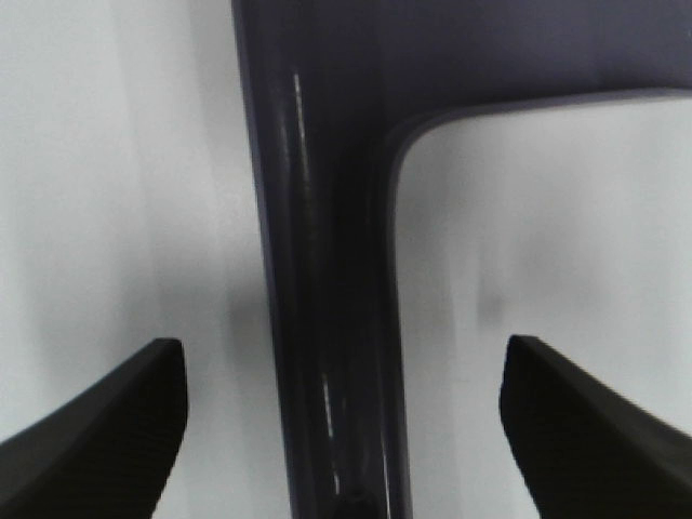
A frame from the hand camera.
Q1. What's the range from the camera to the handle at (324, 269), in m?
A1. 0.136m

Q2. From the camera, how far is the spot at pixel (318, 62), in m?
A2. 0.128m

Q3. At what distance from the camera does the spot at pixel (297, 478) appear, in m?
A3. 0.144m

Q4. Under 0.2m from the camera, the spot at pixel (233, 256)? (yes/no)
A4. yes

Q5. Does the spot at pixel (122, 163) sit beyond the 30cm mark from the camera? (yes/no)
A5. no

